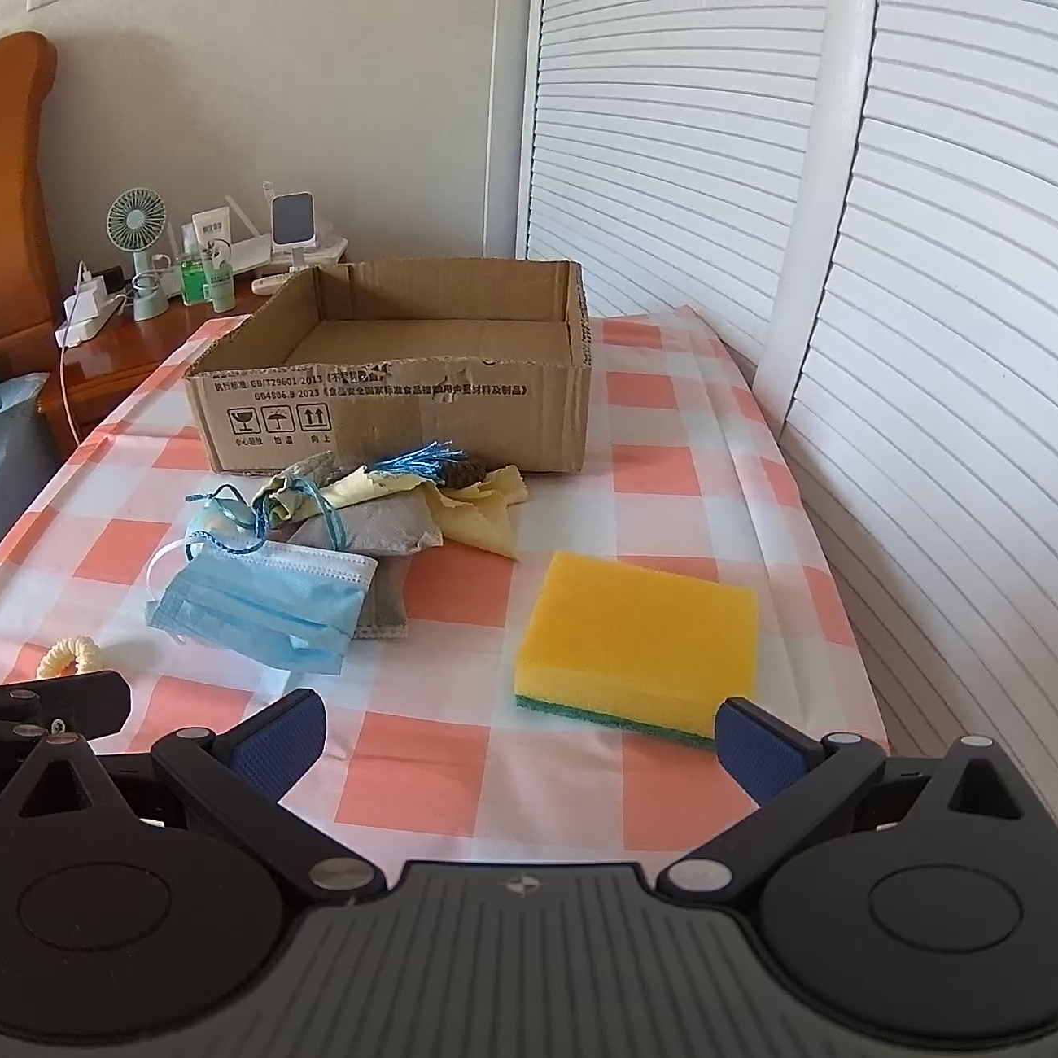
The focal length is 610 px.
[request] If this photo were flipped left to right, would the yellow sponge near <635, 648> appear to the right or left of the blue face mask near <282, 604>?
A: left
B: right
[reply] A: left
[request] Which side of the blue face mask near <282, 604>, left or right in the image, would need padding to protect it from a sideways knock against the yellow sponge near <635, 648>?
A: left
B: right
[reply] B: right
